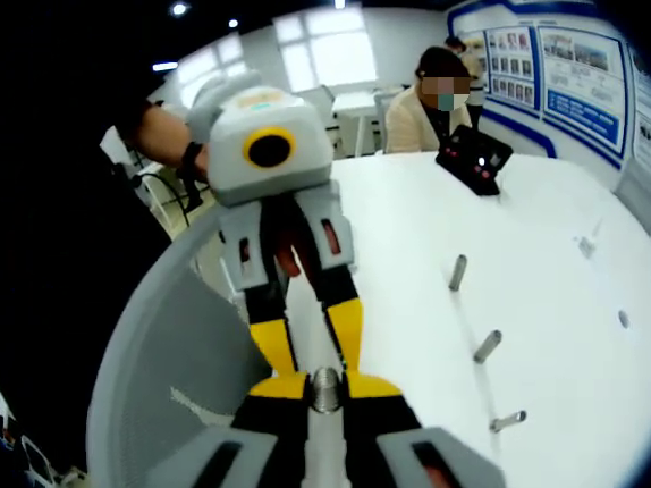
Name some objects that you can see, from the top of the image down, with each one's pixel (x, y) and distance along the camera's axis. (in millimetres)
1. gray mesh chair: [383, 99]; 1042 mm
2. white desk: [360, 106]; 1667 mm
3. black electronic device: [475, 158]; 458 mm

